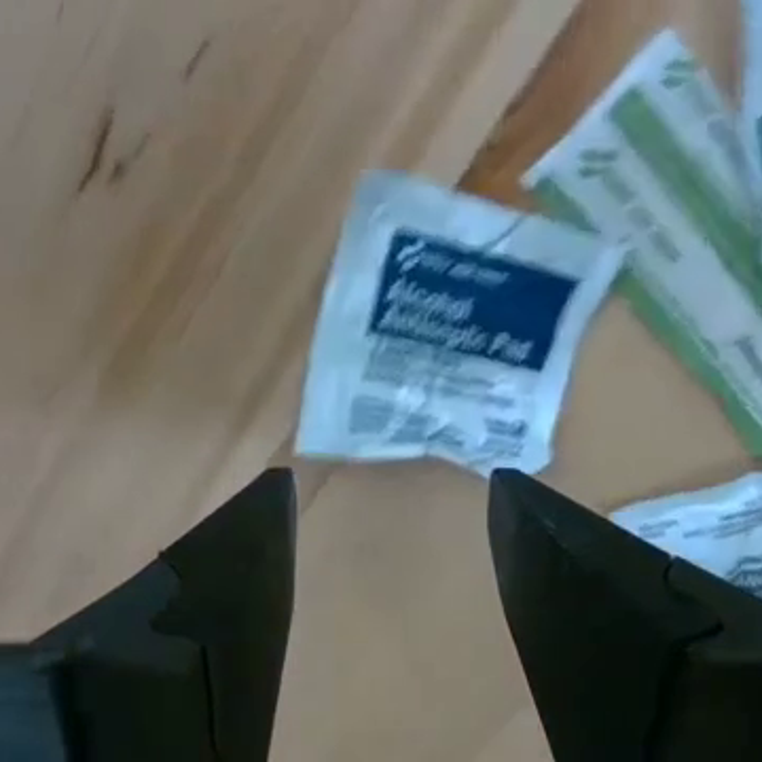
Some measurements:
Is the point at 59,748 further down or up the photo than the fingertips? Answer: down
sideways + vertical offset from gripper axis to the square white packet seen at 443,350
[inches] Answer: 0.3 right, 0.8 up
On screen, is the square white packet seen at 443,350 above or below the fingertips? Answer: above
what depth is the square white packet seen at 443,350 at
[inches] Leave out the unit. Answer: 4.7
